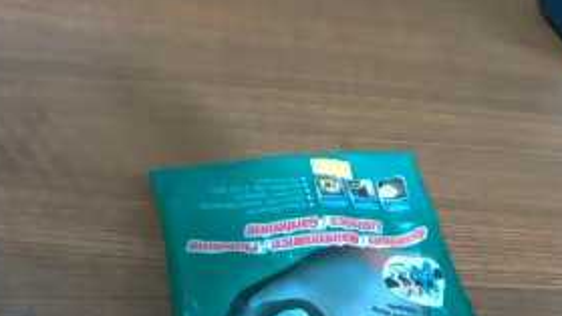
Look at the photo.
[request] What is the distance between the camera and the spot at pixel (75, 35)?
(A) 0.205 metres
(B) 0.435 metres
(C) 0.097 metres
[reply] B
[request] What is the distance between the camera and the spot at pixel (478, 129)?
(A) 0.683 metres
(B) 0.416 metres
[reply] B
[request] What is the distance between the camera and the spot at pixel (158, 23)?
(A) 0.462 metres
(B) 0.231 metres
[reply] A
